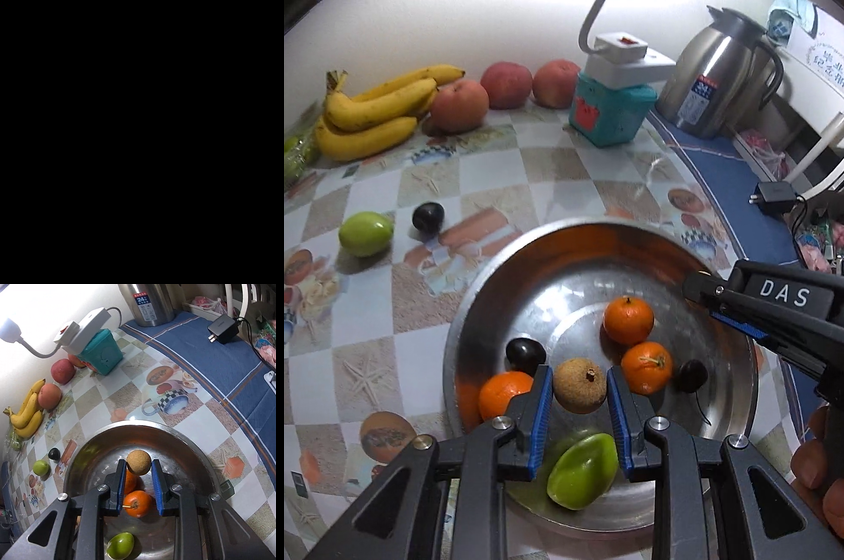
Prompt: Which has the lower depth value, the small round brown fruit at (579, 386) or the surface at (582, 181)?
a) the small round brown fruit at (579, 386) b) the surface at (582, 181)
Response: a)

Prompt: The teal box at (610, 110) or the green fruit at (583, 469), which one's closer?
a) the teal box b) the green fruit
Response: b)

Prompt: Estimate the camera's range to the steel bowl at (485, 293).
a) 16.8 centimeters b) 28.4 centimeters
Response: a)

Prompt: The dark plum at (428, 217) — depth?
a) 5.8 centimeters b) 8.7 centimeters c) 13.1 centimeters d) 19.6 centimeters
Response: d)

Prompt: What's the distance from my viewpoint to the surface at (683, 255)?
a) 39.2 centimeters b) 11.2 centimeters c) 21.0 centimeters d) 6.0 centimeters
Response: c)

